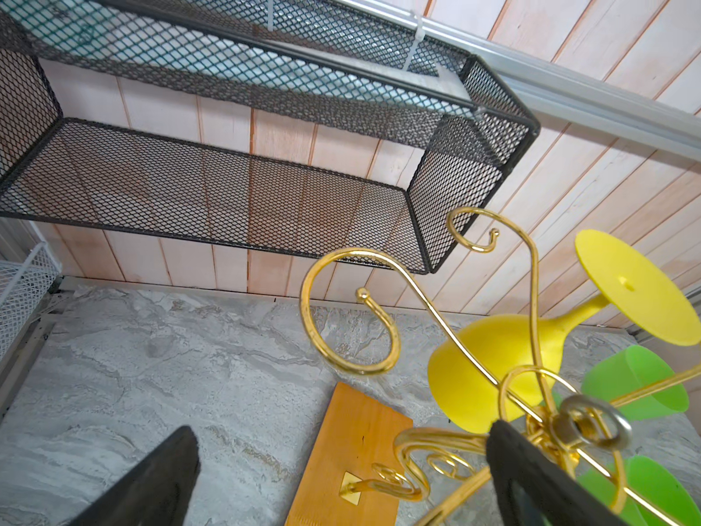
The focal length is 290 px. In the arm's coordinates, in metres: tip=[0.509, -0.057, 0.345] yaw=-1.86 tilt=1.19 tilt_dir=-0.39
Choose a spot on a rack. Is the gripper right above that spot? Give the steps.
Rack: at (310, 61)
Where the gripper would land: (273, 510)
Error right in the image ≈ -0.030 m, ignoring height (the point only appears right of the landing spot because of the viewpoint)
Error up in the image ≈ 0.135 m
Image right, in the arm's axes = (cos(yaw), sin(yaw)) = (cos(-1.86), sin(-1.86)) = (-0.285, -0.958)
Image up, in the arm's axes = (-sin(yaw), cos(yaw)) = (0.958, -0.285)
Move = error right × image right + error up × image up = -0.030 × (-0.285, -0.958) + 0.135 × (0.958, -0.285) = (0.138, -0.010) m
Goal = tip + move = (0.509, -0.057) + (0.138, -0.010) = (0.647, -0.067) m
Distance to move = √(0.138² + (-0.010)²) = 0.138 m
Lined up (within 0.02 m)? 0.138 ≥ 0.02, so no
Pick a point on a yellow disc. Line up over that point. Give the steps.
Yellow disc: at (626, 276)
Where the gripper would land: (273, 510)
Error right in the image ≈ 0.152 m
Error up in the image ≈ 0.077 m
Image right, in the arm's axes = (cos(yaw), sin(yaw)) = (cos(-1.86), sin(-1.86)) = (-0.285, -0.958)
Image up, in the arm's axes = (-sin(yaw), cos(yaw)) = (0.958, -0.285)
Move = error right × image right + error up × image up = 0.152 × (-0.285, -0.958) + 0.077 × (0.958, -0.285) = (0.030, -0.168) m
Goal = tip + move = (0.509, -0.057) + (0.030, -0.168) = (0.539, -0.225) m
Distance to move = √(0.030² + (-0.168)²) = 0.171 m
Lined up before the move (within 0.02 m)? 0.171 ≥ 0.02, so no
